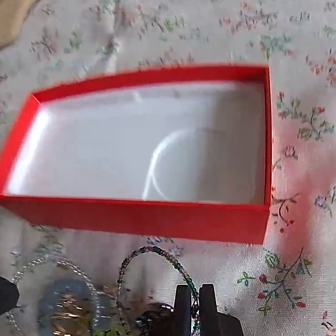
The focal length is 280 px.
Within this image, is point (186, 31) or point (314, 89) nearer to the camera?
point (314, 89)

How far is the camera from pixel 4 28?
1.214 ft

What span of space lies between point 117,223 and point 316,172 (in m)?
0.13

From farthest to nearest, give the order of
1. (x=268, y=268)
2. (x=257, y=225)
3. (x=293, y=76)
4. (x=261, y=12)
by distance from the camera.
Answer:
(x=261, y=12)
(x=293, y=76)
(x=268, y=268)
(x=257, y=225)

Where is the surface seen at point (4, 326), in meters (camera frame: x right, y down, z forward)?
(-0.136, 0.117, 0.169)

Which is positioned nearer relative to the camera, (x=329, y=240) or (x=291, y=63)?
(x=329, y=240)

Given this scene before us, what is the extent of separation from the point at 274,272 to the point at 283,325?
1.25 inches

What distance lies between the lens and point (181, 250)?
163mm

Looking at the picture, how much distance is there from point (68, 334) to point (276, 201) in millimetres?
168

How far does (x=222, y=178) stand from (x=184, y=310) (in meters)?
0.07

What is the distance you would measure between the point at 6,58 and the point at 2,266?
13.26 inches

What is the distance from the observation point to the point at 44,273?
0.18 meters

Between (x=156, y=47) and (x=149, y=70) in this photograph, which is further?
(x=156, y=47)

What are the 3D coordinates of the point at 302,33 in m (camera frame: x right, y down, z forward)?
(0.122, -0.137, 0.224)

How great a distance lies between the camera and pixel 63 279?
0.18 metres

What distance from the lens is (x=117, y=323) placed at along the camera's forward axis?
0.503ft

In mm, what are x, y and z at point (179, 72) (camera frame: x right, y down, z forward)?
(6, -61, 170)

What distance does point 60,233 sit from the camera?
0.20m

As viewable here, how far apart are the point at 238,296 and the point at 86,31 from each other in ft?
1.12

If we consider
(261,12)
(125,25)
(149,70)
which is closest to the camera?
(149,70)

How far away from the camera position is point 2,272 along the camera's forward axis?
19.1 centimetres

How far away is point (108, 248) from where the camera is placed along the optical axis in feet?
0.59

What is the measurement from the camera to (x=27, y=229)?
209 mm
